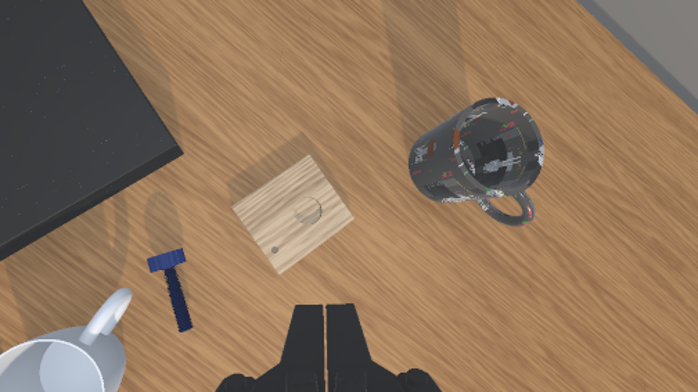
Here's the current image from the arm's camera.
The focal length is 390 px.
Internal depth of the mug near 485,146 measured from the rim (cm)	8.9
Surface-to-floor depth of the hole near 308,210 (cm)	0.5
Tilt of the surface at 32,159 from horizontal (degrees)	0
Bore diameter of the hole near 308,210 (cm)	2.6
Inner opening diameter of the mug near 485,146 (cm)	7.2
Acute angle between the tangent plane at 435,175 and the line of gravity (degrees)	1
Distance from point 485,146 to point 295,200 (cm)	19.3
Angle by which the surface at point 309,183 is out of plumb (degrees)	90
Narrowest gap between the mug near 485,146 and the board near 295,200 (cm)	7.4
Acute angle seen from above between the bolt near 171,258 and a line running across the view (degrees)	72
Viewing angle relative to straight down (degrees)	16
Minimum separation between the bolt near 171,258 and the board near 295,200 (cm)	5.2
